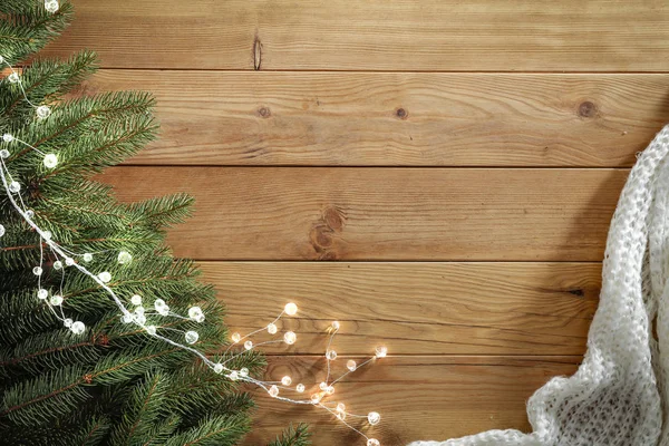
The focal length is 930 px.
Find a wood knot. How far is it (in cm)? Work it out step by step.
Pixel: (327, 232)
Opposite edges: (319, 259), (333, 206)
Size in pixels = √((333 - 319)² + (259 - 206)²) = 55 px
True size ≈ 5.5 cm
Depth = focal length · true size / size in pixels = 930 · 5.5 / 55 = 93.0 cm
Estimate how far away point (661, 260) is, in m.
0.920
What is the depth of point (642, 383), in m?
0.901
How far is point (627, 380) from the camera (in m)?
0.908
